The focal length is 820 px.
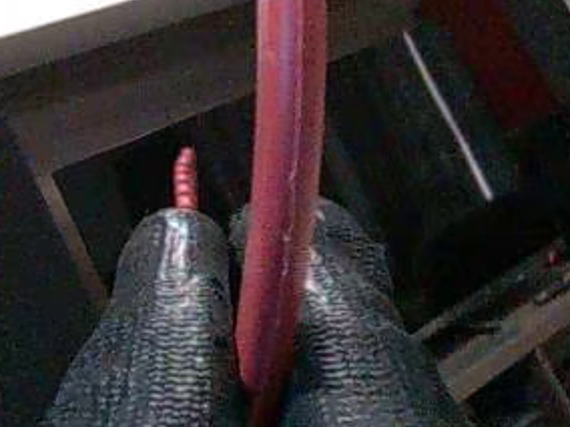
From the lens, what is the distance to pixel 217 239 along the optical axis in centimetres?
8.2

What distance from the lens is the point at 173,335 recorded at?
65 mm

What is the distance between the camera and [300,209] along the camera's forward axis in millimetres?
64

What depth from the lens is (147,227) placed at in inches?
3.26

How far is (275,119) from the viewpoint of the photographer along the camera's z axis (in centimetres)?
6.3

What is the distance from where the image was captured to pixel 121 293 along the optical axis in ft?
0.24

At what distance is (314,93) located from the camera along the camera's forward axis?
2.45 inches
